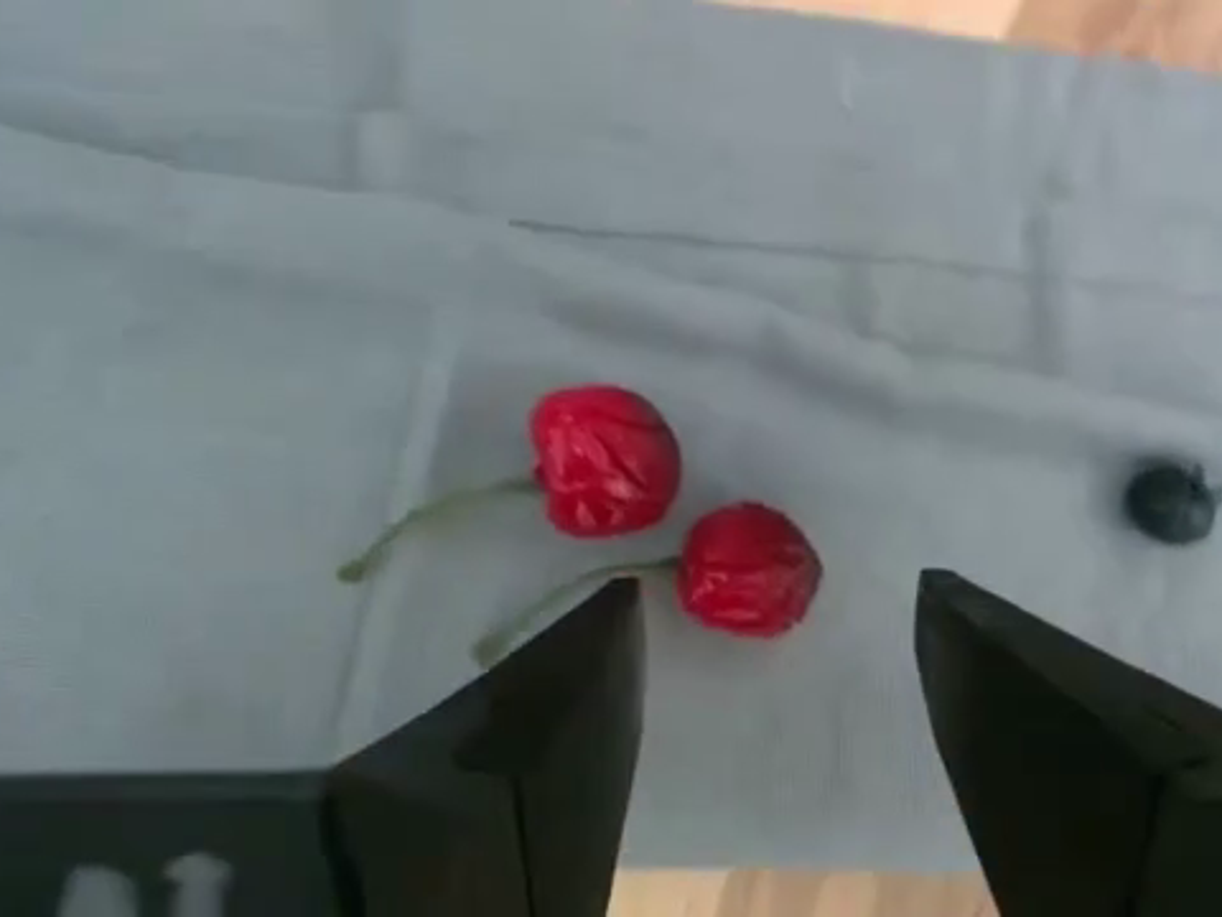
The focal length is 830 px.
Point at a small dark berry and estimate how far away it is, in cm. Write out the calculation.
Position in the image: (1172, 500)
Edges: (1126, 484), (1216, 514)
Apparent size = sqrt((1216 - 1126)**2 + (514 - 484)**2) = 95 px
Physical size ~ 1.6 cm
Distance = focal length * physical size / apparent size = 830 * 1.6 / 95 = 14.0 cm
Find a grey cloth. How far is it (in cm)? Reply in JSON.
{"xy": [187, 383], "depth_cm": 12.1}
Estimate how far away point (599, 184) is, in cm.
13.3
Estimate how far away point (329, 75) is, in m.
0.12
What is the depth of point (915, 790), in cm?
14.1
